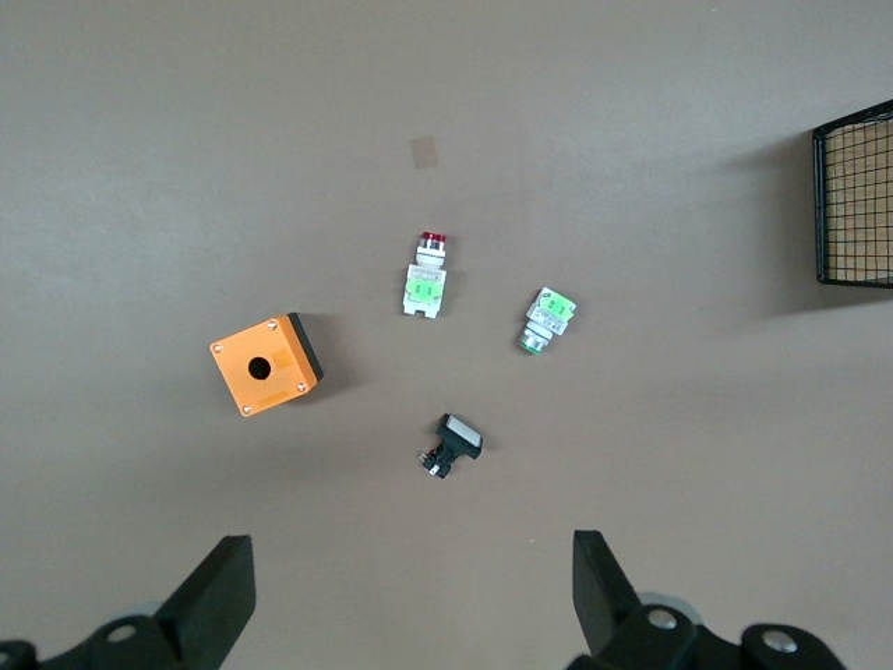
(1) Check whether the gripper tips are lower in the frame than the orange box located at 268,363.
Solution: yes
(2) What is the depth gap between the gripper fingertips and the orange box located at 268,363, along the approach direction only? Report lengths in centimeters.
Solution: 35.7 centimeters
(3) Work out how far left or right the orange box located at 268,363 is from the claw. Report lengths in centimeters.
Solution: left 16.6 centimeters
